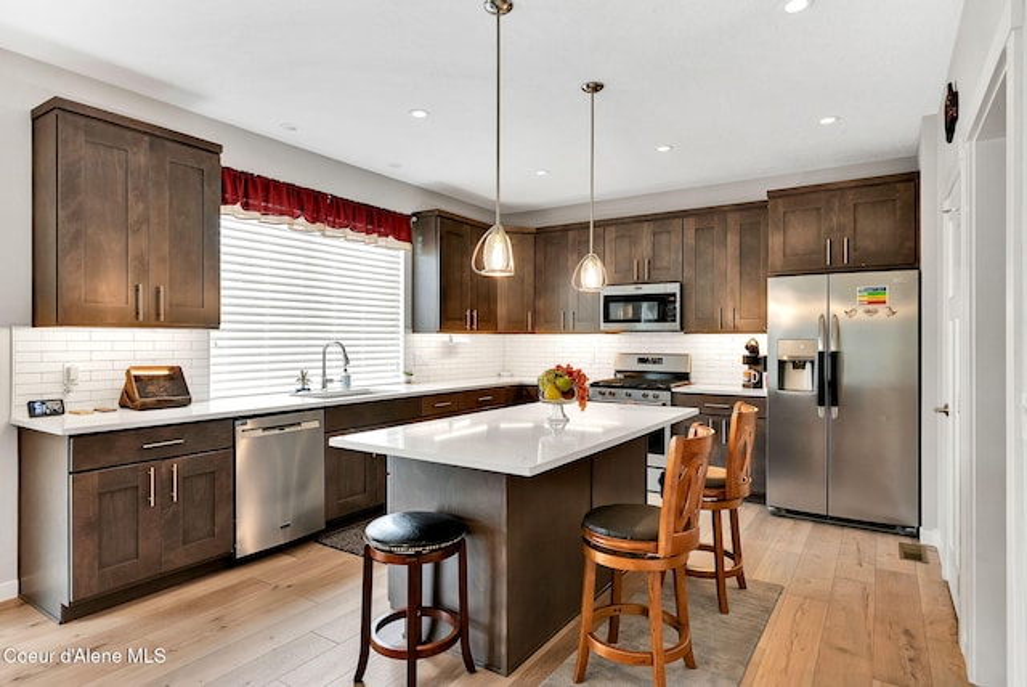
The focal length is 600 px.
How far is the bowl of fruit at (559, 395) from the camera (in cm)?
277.3
